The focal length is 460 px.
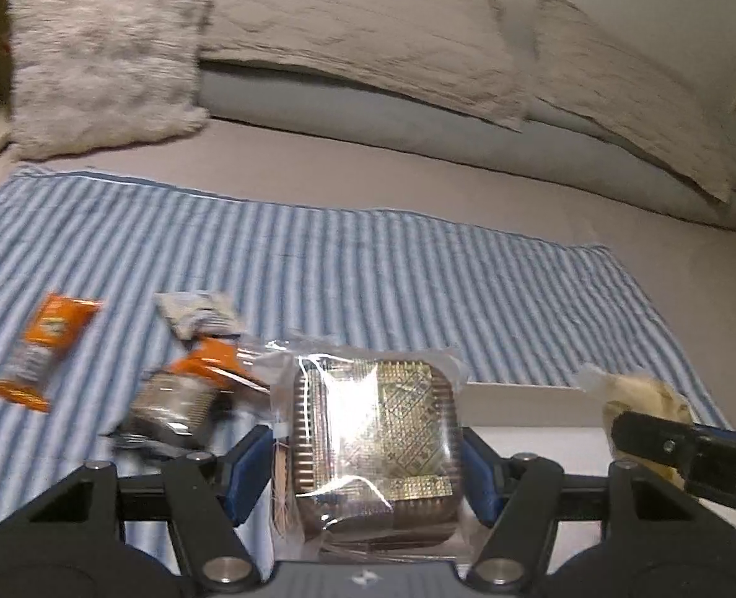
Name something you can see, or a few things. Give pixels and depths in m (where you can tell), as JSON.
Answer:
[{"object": "striped blanket", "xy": [427, 273], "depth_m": 0.567}, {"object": "clear-wrapped gold-patterned packet", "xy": [374, 434]}]

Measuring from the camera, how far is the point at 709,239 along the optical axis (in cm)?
105.6

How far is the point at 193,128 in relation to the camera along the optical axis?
29.82 inches

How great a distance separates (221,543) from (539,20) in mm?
1361

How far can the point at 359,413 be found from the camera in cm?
13.1

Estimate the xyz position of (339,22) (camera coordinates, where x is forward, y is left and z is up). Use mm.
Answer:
(805, 56, 554)

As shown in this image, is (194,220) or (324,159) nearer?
(194,220)

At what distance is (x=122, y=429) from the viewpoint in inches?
11.27

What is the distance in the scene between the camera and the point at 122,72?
0.588m

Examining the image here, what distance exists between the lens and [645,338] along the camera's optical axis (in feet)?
1.826

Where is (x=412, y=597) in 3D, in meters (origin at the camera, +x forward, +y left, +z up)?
(0.053, -0.006, -0.040)

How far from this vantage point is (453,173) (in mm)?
904

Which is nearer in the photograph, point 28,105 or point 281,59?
point 28,105

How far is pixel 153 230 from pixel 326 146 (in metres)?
0.449

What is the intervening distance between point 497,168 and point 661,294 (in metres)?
0.446

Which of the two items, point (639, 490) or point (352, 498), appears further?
point (352, 498)

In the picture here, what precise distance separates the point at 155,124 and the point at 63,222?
0.304 meters

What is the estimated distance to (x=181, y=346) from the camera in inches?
15.51
